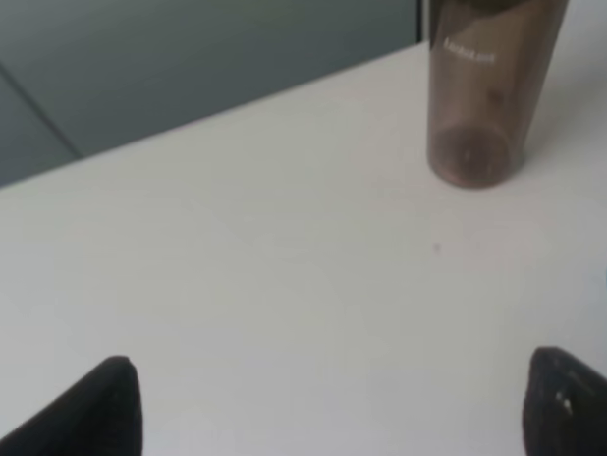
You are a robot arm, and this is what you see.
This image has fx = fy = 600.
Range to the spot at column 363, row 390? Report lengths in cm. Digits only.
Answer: 35.9
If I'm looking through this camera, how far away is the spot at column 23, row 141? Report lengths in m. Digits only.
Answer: 0.615
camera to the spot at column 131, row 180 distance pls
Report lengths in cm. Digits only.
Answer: 45.8
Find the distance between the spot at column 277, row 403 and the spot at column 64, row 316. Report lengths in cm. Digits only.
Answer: 16.0
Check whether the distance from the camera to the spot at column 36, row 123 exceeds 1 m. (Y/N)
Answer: N.
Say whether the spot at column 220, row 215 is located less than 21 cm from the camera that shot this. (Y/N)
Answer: N.
